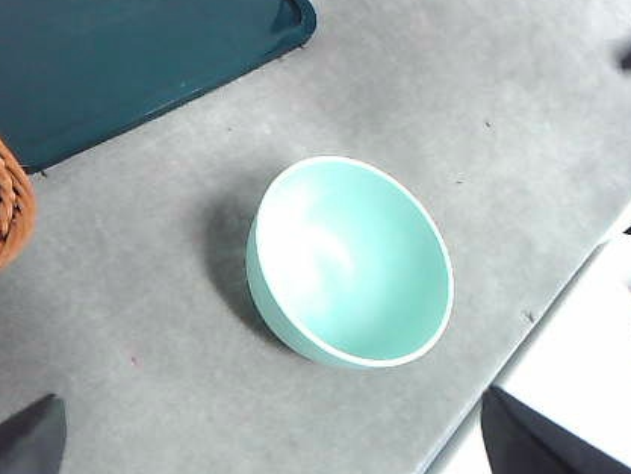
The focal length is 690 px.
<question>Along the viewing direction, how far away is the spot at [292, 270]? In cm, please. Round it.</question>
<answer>41 centimeters.</answer>
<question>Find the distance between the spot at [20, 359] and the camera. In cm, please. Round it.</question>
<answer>31 centimeters.</answer>
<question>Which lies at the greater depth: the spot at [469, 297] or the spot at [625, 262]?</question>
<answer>The spot at [625, 262].</answer>
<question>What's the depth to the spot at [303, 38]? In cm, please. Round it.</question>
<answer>49 centimeters.</answer>
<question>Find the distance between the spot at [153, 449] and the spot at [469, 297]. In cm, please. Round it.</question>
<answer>24 centimeters.</answer>
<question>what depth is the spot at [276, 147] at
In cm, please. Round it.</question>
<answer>44 centimeters.</answer>
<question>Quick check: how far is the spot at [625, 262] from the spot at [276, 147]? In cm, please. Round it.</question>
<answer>30 centimeters.</answer>
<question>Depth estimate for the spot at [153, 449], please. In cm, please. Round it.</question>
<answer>33 centimeters.</answer>
